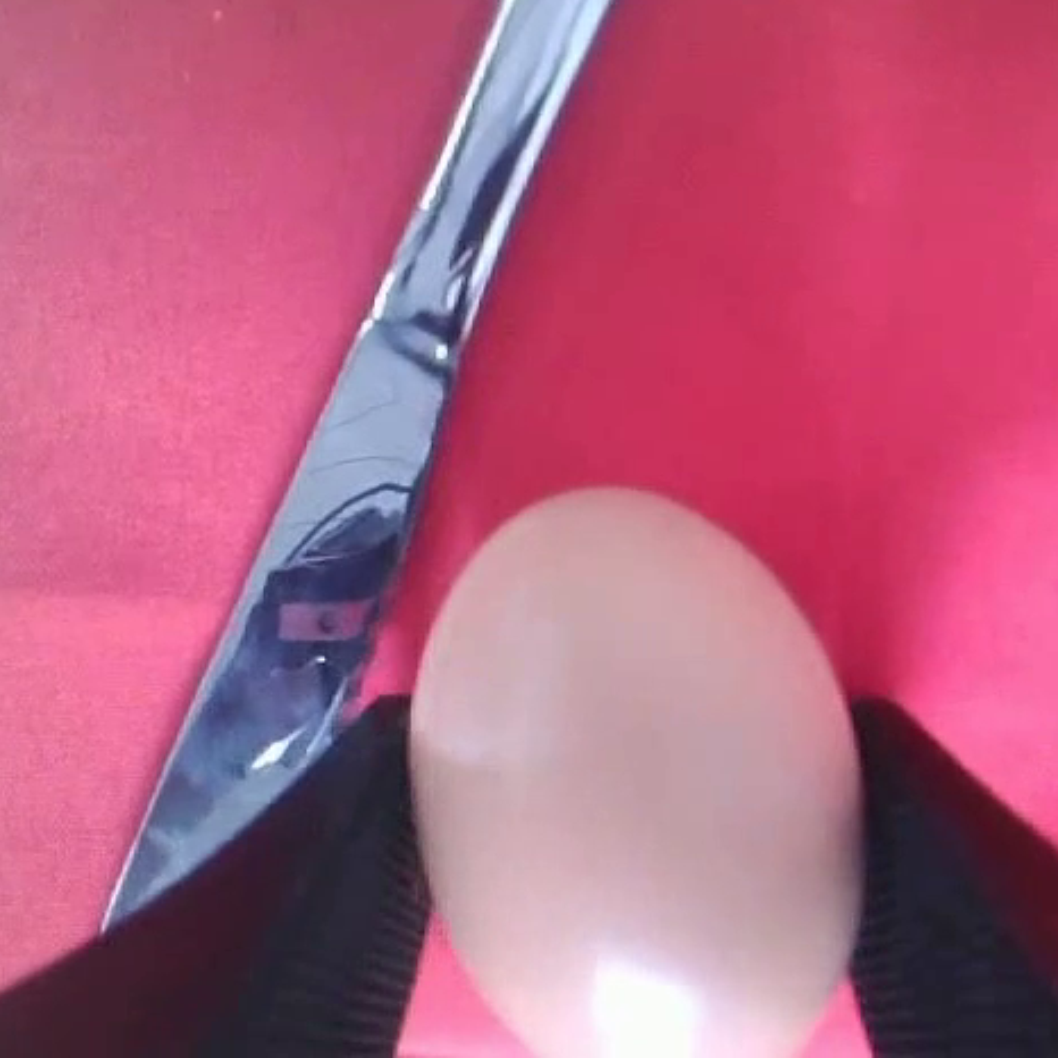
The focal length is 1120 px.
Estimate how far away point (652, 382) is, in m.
0.119
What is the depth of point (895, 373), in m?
0.117
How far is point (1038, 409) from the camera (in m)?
0.117
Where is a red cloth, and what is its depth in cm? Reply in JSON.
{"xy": [947, 275], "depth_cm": 11.5}
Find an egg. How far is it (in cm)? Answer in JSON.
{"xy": [636, 775], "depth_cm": 9.7}
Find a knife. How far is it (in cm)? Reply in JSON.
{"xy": [278, 689], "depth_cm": 12.8}
